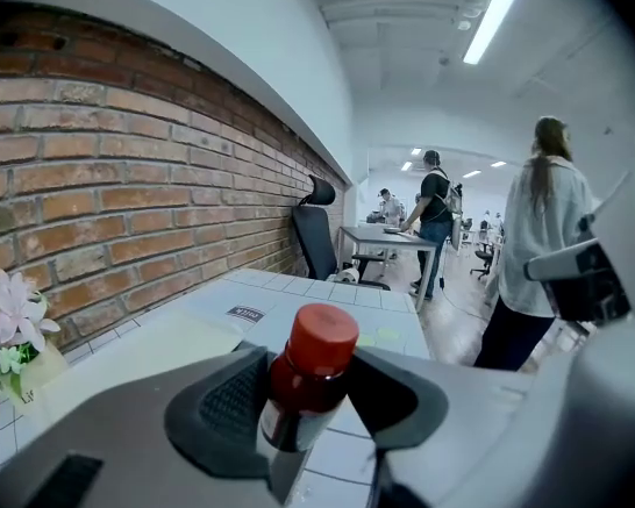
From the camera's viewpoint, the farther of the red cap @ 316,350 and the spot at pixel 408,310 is the spot at pixel 408,310.
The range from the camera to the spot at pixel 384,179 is 172 inches.
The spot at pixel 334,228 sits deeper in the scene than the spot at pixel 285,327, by 76 inches.
